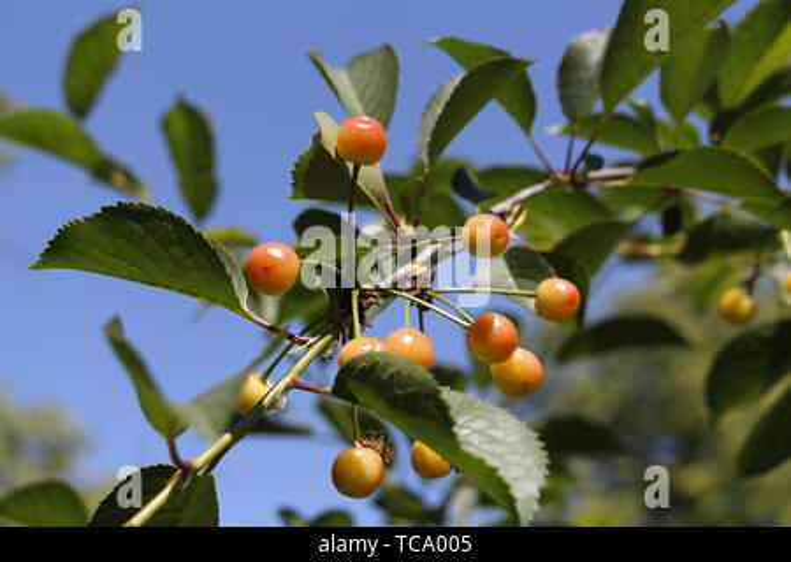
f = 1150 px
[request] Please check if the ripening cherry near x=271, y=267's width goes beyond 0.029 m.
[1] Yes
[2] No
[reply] 2
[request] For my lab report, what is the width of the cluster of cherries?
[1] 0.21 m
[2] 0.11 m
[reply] 2
